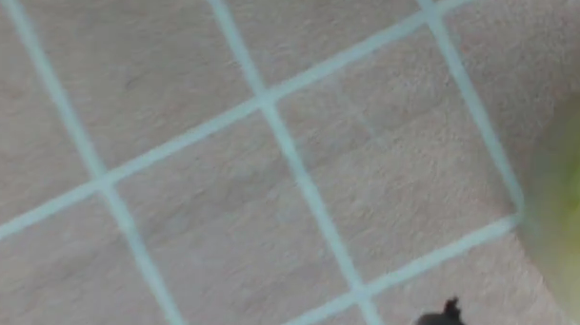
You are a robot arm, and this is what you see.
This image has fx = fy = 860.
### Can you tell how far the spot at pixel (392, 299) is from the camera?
It's roughly 19.9 centimeters from the lens.

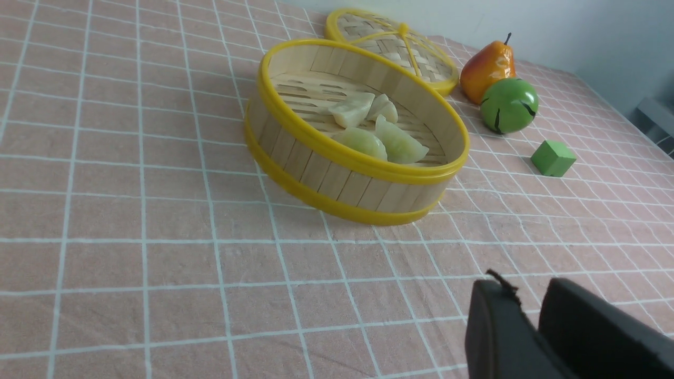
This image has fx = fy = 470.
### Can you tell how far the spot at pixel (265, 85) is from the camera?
It's roughly 43.2 centimeters from the lens.

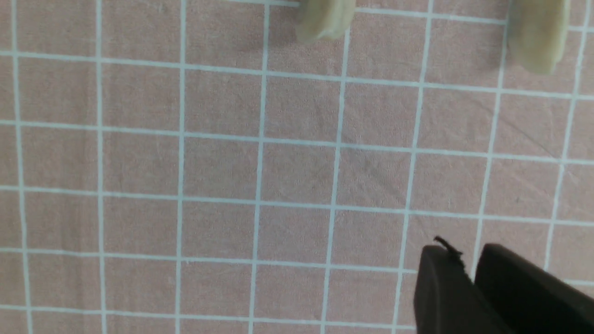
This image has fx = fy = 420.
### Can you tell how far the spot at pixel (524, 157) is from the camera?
It's roughly 27.9 centimeters from the lens.

